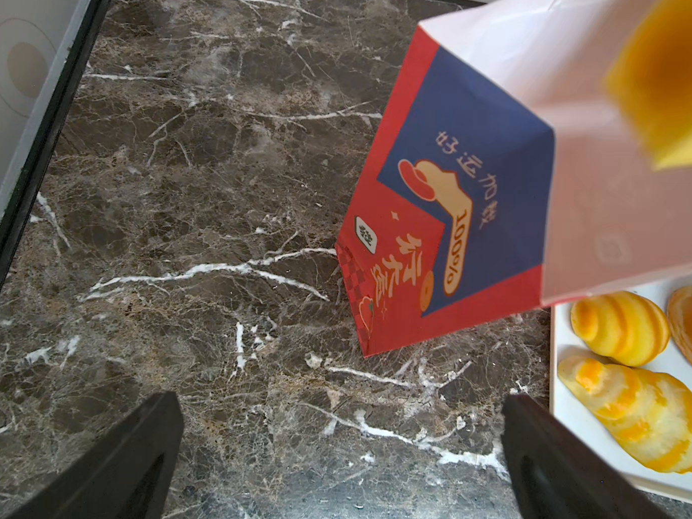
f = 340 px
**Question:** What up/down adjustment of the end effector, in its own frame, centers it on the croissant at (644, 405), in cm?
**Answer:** down by 19.5 cm

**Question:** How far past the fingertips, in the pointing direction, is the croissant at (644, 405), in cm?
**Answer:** approx. 13.9 cm

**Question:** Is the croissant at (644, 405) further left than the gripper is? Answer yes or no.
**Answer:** no

